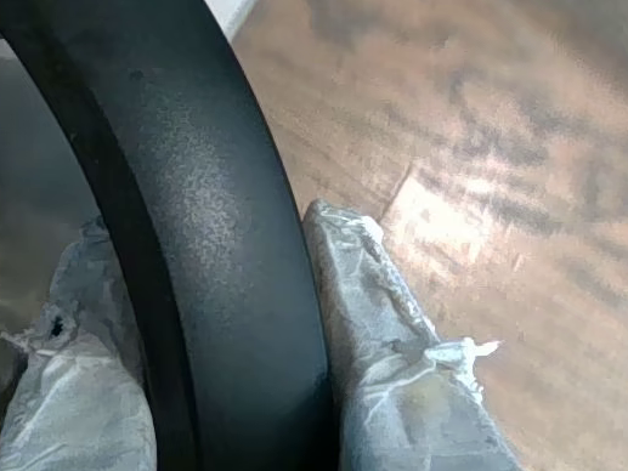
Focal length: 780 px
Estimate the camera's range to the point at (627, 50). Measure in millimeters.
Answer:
503 mm
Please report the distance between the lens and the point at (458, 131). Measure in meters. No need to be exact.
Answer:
0.49 m
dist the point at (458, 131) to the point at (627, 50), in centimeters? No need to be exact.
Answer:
11 cm
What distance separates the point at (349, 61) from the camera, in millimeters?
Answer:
482 mm
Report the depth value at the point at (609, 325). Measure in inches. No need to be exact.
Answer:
19 in
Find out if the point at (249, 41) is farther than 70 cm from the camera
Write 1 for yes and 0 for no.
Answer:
0
